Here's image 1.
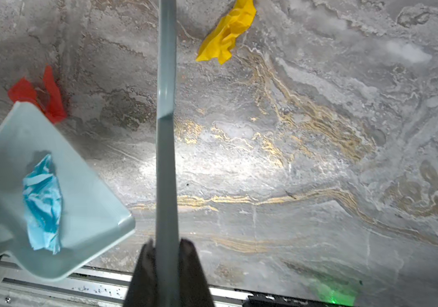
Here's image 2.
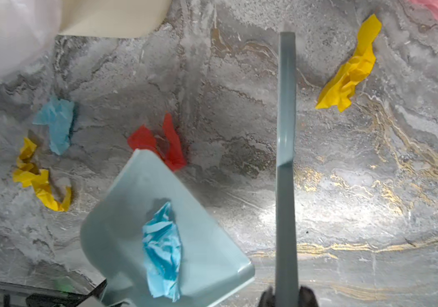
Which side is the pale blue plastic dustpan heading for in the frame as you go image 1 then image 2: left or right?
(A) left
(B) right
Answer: B
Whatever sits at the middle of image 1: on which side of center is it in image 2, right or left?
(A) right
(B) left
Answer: A
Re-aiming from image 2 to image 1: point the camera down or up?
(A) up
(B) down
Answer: B
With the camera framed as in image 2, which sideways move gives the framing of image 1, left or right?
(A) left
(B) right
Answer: B
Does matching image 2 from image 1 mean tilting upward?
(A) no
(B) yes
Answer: B
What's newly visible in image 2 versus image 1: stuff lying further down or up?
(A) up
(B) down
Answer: A
